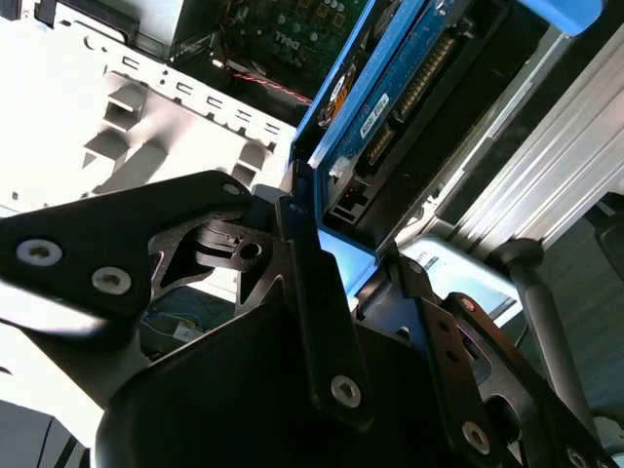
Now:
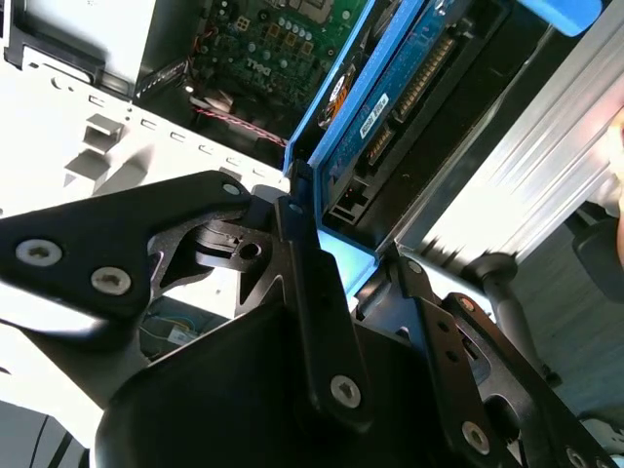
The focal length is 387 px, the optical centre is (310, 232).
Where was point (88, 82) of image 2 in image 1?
[122, 41]
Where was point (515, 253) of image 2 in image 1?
[541, 239]
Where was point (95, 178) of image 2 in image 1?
[115, 158]
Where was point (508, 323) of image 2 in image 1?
[536, 308]
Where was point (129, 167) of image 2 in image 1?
[149, 148]
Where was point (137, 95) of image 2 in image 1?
[171, 59]
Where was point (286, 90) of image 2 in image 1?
[315, 65]
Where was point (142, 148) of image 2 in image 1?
[164, 128]
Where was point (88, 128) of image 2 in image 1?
[109, 104]
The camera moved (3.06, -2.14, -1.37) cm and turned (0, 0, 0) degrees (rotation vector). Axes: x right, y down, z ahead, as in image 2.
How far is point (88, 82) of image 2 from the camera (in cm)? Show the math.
In image 1: (122, 41)
Lens distortion: small
Corrected for the turn = (122, 41) rotated by (0, 0, 0) degrees = (122, 41)
Parallax in y = 41 − 82 = -41 px
Pixels from centre = 41 − 232 = -191 px
Depth = (focal length × move down − pixels from centre × move ahead) ÷ parallax = (387 × (-2.14) − (-191) × (-1.37)) ÷ (-41) = (-828.18 − 261.67) ÷ (-41) = -1089.85 ÷ (-41) = 26.6 cm
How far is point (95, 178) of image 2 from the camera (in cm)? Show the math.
In image 1: (115, 158)
Lens distortion: small
Corrected for the turn = (115, 158) rotated by (0, 0, 0) degrees = (115, 158)
Parallax in x = 115 − 95 = 20 px
Pixels from centre = 115 − 310 = -195 px
Depth = (focal length × move right − pixels from centre × move ahead) ÷ parallax = (387 × 3.06 − (-195) × (-1.37)) ÷ 20 = (1184.22 − 267.15) ÷ 20 = 917.07 ÷ 20 = 45.9 cm
